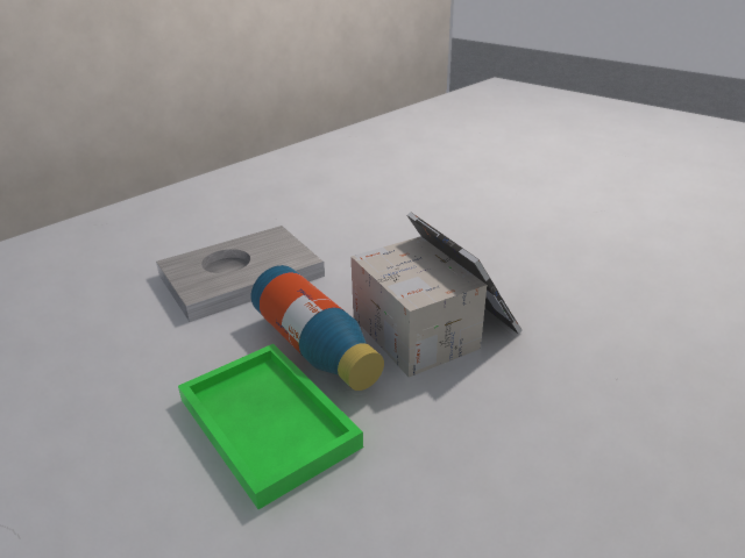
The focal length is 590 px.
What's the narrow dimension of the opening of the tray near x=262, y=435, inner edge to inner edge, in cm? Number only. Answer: 6.3
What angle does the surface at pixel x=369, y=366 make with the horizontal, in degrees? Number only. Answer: 90
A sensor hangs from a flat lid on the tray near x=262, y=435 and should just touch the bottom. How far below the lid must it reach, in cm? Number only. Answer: 0.8
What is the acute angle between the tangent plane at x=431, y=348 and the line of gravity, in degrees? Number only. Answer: 0
